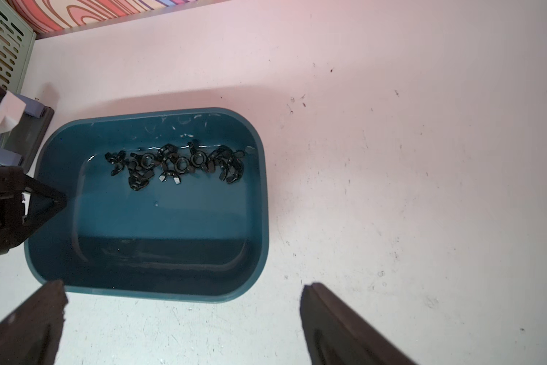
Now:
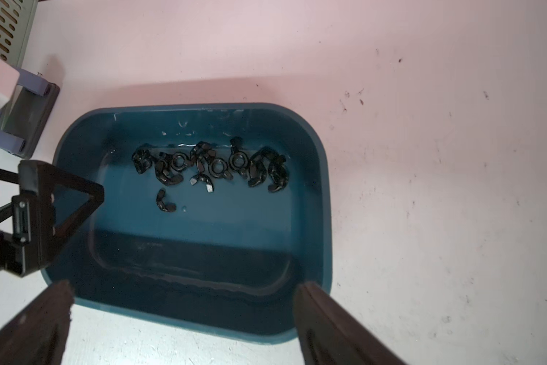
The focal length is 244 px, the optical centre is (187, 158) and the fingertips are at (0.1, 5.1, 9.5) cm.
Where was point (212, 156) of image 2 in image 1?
[176, 157]
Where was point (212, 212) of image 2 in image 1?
[179, 203]
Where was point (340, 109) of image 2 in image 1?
[288, 111]
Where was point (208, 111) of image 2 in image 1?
[170, 117]
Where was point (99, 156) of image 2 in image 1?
[79, 161]
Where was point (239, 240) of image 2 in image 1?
[204, 226]
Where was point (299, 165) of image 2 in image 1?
[251, 158]
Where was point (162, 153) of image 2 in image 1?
[133, 153]
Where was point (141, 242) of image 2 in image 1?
[119, 236]
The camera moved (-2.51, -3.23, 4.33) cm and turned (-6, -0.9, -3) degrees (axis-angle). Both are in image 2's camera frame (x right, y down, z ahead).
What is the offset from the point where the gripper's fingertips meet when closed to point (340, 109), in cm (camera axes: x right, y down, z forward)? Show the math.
In image 1: (288, 111)
Lens distortion: small
With the camera's turn undone = (288, 111) rotated by (6, 0.9, 3) degrees = (298, 89)
Disparity in x = 298 − 340 = -42 px
Pixels from centre = 298 − 187 = 111 px
Depth = (focal length × move right − pixels from centre × move ahead) / disparity = (244 × (-2.51) − 111 × 4.33) / (-42) = (-612.44 − 480.63) / (-42) = -1093.07 / (-42) = 26.0 cm
Right of the camera ≈ 16.4 cm
Down from the camera ≈ -4.9 cm
Offset = (right, down, depth) − fingertips = (16.4, -4.9, 26.0) − (0.1, 5.1, 9.5) = (16.3, -10.0, 16.5) cm
Is that point where the fingertips would close? no
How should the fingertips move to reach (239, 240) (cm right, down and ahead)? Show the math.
In image 1: (204, 226)
Lens distortion: small
With the camera's turn undone = (204, 226) rotated by (6, 0.9, 3) degrees = (205, 200)
Disparity in y = 200 − 240 = -40 px
Pixels from centre = 200 − 158 = 42 px
Depth = (focal length × move down − pixels from centre × move ahead) / disparity = (244 × (-3.23) − 42 × 4.33) / (-40) = (-788.12 − 181.86) / (-40) = -969.98 / (-40) = 24.2 cm
Right of the camera ≈ 5.2 cm
Down from the camera ≈ 7.6 cm
Offset = (right, down, depth) − fingertips = (5.2, 7.6, 24.2) − (0.1, 5.1, 9.5) = (5.1, 2.5, 14.7) cm
Is that point where the fingertips would close? no
